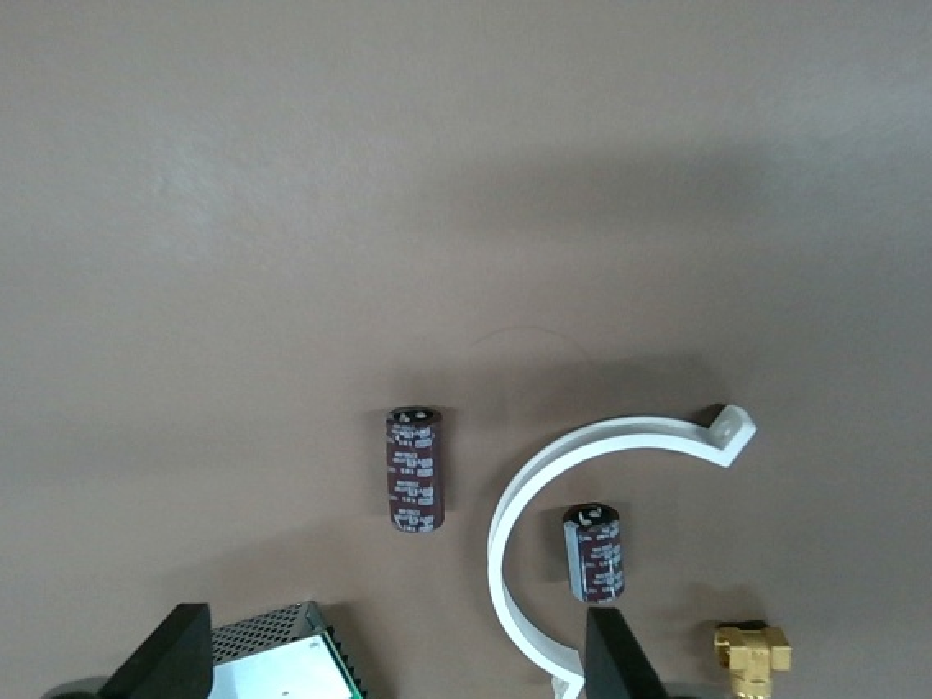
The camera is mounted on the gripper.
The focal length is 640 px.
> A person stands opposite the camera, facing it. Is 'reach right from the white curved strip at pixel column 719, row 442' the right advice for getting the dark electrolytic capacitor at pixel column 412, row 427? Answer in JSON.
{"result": "yes"}
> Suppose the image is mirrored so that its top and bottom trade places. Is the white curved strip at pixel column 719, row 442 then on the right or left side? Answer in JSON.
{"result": "right"}
